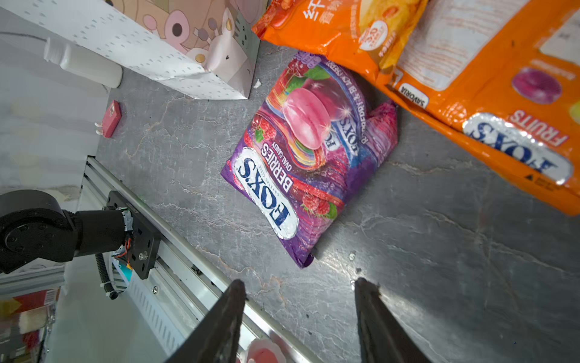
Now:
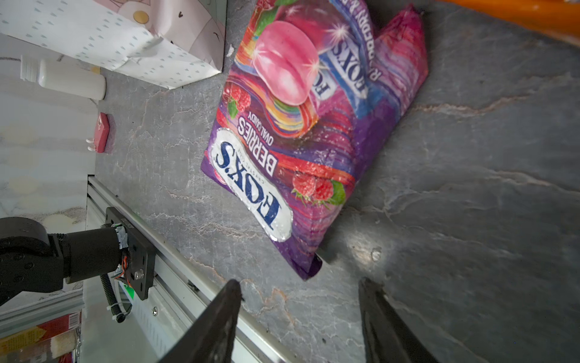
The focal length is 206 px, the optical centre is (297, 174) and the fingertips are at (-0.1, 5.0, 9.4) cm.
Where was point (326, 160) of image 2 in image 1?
[327, 189]
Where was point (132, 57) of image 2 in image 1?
[178, 77]
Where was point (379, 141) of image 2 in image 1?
[362, 181]
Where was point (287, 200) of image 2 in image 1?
[296, 210]
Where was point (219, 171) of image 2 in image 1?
[239, 179]
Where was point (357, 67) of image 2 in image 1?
[354, 136]
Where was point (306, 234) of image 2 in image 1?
[307, 236]
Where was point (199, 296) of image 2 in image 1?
[201, 279]
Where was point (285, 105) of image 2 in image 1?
[304, 147]
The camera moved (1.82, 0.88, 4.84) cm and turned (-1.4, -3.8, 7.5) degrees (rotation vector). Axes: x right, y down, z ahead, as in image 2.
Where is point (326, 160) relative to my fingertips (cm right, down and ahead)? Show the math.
Match in image 1: (327, 189)
Lens distortion: small, but non-square pixels can throw off triangulation
Estimated depth ~ 9.4 cm
Right of the camera = (x - centre x) * depth / focal length = (326 - 297) * 9.4 / 206 = 1.3 cm
Down from the camera = (y - centre y) * depth / focal length = (160 - 174) * 9.4 / 206 = -0.6 cm
From the fingertips = (right, down, depth) - fingertips = (1.3, -0.6, 9.4) - (-0.1, 5.0, 9.4) = (1.4, -5.6, 0.0) cm
Between the fingers? no
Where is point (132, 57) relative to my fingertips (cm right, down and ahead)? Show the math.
Match in image 1: (178, 77)
Lens distortion: small
Corrected for the turn = (178, 77) rotated by (1.4, 3.8, -7.5) degrees = (183, 90)
Shift in x = 183 - 132 = 51 px
Pixels from centre = 183 - 297 = -114 px
Depth = (focal length * move right - pixels from centre * move ahead) / shift = (206 * 1.82 - (-114) * 4.84) / 51 = (374.92 - (-551.76)) / 51 = 926.68 / 51 = 18.2 cm
Right of the camera ~ -14.7 cm
Down from the camera ~ -9.7 cm
From the fingertips = (right, down, depth) - fingertips = (-14.7, -9.7, 18.2) - (-0.1, 5.0, 9.4) = (-14.6, -14.7, 8.8) cm
Between the fingers? no
